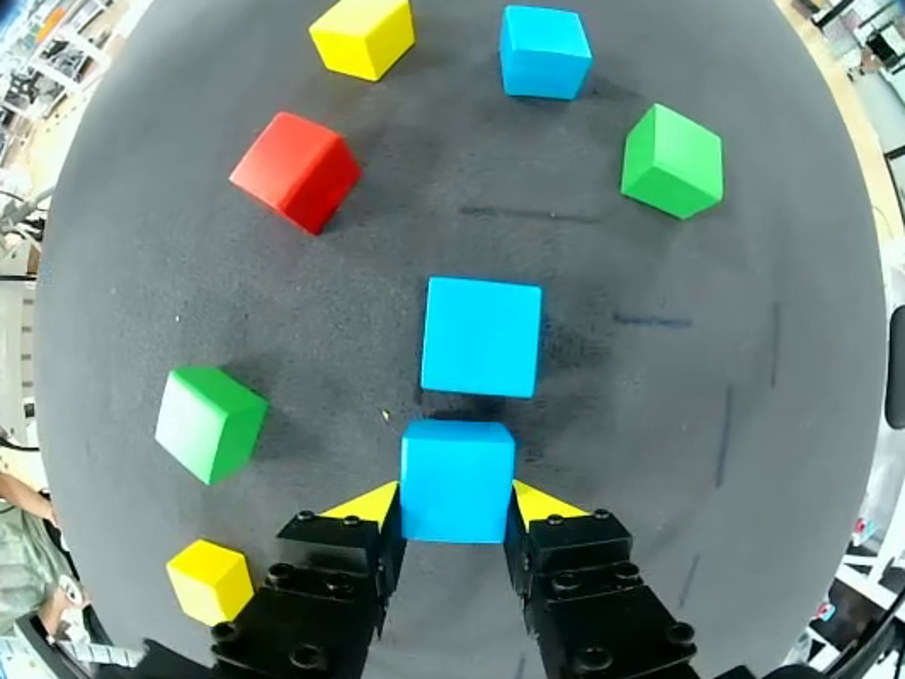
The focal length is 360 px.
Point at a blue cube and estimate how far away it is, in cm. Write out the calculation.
Location: (455, 482)
Opposite edges: (400, 481), (512, 481)
Apparent size = 512 − 400 = 112 px
Physical size ≈ 2.9 cm
Distance from the camera = focal length × physical size ÷ apparent size = 360 × 2.9 ÷ 112 = 9.3 cm
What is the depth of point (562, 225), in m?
0.121
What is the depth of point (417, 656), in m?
0.126
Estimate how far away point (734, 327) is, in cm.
12.3
